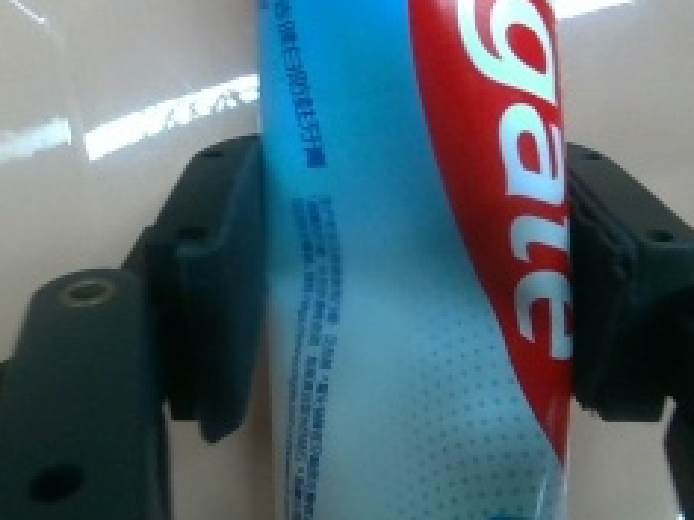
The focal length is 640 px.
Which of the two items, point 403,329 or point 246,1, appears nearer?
point 403,329

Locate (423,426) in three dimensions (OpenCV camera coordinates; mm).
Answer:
(10, 21, 80)

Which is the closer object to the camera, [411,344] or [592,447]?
[411,344]

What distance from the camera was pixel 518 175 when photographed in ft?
0.262

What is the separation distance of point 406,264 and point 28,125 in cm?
7.7

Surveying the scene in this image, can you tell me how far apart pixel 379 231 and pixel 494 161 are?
0.056ft

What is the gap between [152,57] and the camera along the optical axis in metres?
0.116

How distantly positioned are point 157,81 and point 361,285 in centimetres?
6.1

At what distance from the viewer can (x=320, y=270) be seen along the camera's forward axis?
8.5 cm

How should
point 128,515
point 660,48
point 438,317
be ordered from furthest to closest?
1. point 660,48
2. point 438,317
3. point 128,515

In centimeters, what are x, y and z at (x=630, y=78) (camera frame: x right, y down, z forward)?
(5.2, -3.3, 11.5)

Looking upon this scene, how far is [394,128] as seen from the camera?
0.267 ft

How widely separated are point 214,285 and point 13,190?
62 millimetres

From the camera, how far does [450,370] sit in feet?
0.262

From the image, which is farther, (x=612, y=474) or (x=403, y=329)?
(x=612, y=474)

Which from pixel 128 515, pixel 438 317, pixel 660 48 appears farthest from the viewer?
pixel 660 48

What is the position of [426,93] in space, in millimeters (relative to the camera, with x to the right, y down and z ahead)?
(10, -21, 80)

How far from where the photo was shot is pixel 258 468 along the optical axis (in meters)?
0.125

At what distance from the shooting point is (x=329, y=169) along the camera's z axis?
3.32 inches

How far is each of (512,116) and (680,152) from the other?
0.055 metres

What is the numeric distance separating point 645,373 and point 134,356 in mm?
62

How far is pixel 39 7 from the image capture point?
0.113 metres

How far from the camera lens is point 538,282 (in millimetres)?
81
